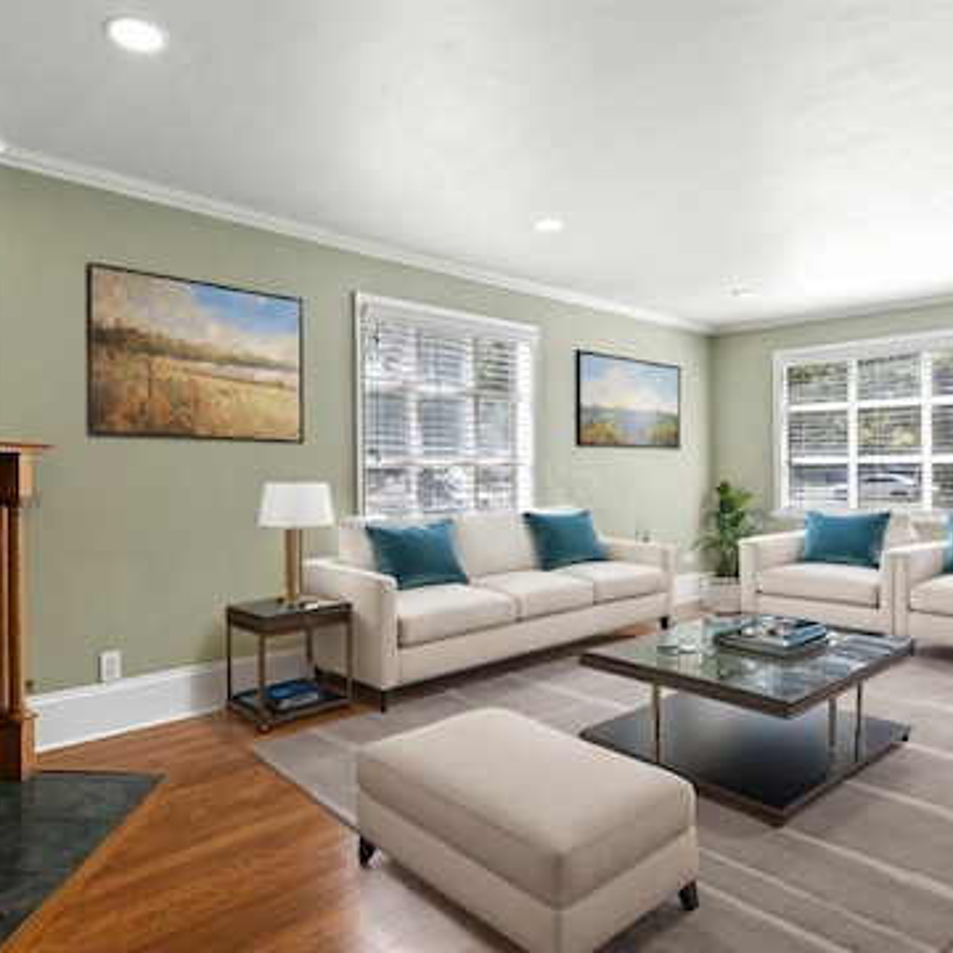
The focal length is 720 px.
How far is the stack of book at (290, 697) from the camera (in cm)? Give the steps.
Opposite edges: (267, 702), (321, 689)
Physical size ≈ 26.3 cm
Size in the image = sqrt((321 - 267)^2 + (702 - 689)^2) = 56 px
Distance from the camera = focal length * physical size / size in the image = 720 * 26.3 / 56 = 338.1 cm
